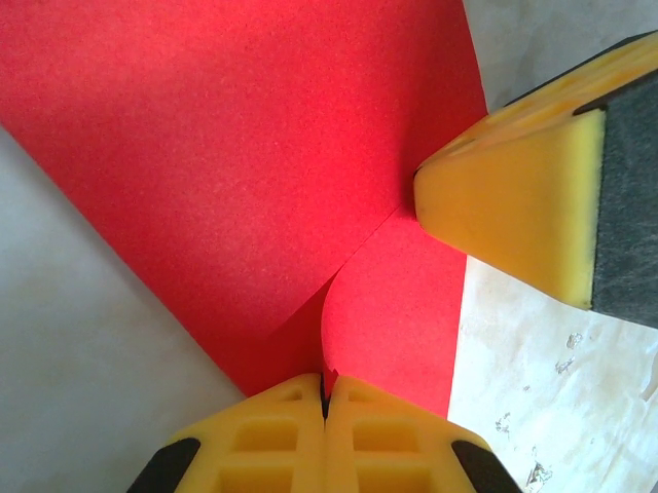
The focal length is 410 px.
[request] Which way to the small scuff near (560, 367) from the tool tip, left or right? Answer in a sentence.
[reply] The small scuff near (560, 367) is positioned to the gripper's right.
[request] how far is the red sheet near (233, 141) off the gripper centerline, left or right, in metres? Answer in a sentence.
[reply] To be in line with the red sheet near (233, 141), the fingertips should slide 0.017 m left.
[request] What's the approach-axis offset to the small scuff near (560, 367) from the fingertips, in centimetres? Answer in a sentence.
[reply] To be level with the small scuff near (560, 367), the gripper must still advance 5.0 cm.
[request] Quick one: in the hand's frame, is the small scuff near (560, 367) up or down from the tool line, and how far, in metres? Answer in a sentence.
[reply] In the tool frame, the vertical correction needed to align with the small scuff near (560, 367) is 0.036 m down.
